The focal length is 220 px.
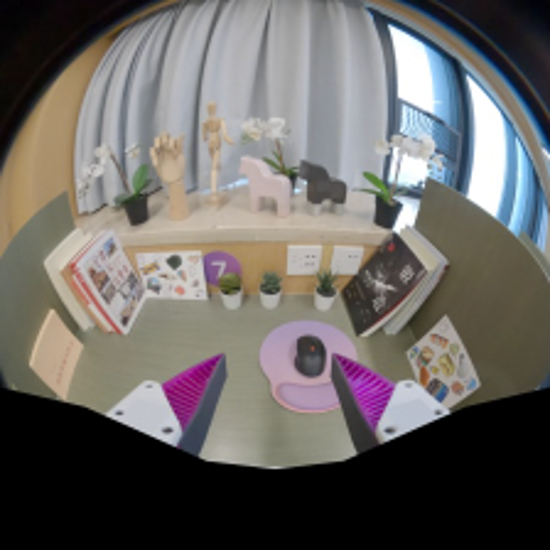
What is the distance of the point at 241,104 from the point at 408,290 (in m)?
0.829

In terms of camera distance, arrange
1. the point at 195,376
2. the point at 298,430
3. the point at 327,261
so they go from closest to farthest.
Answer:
the point at 195,376 < the point at 298,430 < the point at 327,261

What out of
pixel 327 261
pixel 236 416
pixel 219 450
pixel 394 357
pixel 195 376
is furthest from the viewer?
pixel 327 261

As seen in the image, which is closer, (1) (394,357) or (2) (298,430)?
(2) (298,430)

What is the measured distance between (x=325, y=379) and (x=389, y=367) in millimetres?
171

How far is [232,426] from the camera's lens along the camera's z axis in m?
0.330

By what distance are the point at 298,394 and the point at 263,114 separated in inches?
36.40

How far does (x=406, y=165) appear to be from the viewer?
92.5 cm

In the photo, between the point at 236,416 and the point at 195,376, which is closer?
the point at 195,376

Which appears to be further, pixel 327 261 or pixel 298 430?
pixel 327 261

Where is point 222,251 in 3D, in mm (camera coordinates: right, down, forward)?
(-137, -58, 539)

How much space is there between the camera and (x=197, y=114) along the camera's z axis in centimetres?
60.9

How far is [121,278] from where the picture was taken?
486 mm

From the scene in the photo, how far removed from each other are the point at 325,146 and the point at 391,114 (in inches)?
19.25

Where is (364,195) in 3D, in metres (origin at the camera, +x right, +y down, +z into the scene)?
(0.378, -0.335, 0.813)

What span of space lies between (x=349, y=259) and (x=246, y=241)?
11.04 inches

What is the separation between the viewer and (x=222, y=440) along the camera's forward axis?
301 mm

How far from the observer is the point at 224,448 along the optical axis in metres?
0.288

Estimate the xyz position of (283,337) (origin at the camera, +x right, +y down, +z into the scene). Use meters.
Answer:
(0.020, 0.153, 0.505)

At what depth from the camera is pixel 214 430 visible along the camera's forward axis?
0.316 meters

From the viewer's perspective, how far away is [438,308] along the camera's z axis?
1.337 feet

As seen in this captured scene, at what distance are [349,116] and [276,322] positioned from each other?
0.784 m

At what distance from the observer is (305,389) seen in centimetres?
38.2
